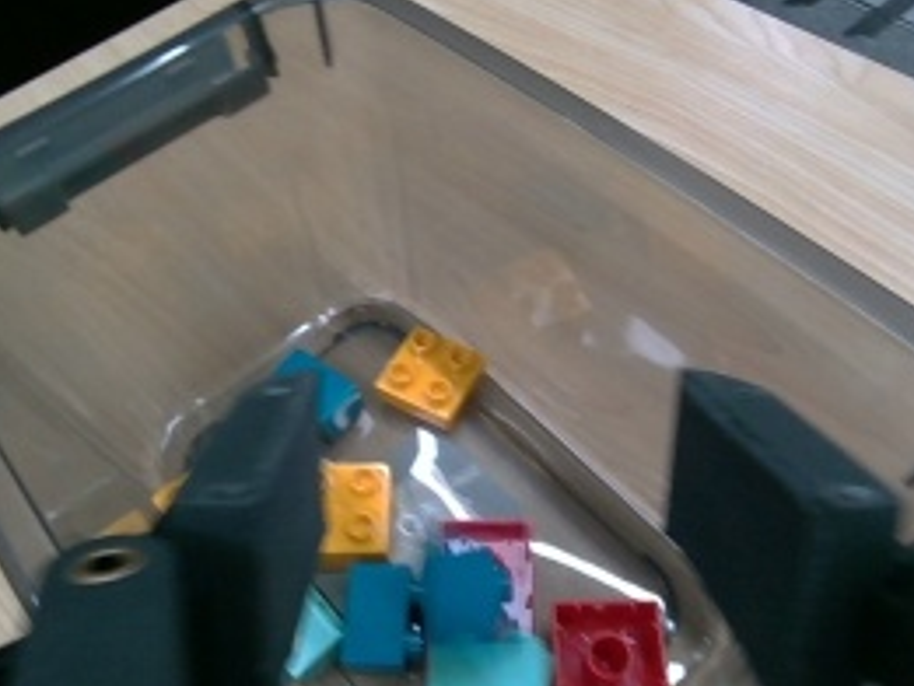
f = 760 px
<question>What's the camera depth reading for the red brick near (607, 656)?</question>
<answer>Approximately 22.9 cm</answer>
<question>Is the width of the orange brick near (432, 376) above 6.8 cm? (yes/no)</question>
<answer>No</answer>
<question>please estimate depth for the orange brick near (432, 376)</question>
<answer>Approximately 28.5 cm</answer>
